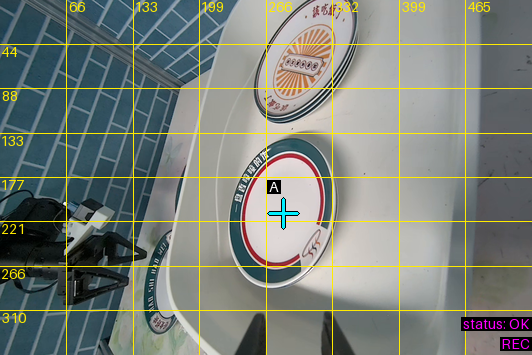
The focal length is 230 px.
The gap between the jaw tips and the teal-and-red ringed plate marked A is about 7.9 in.
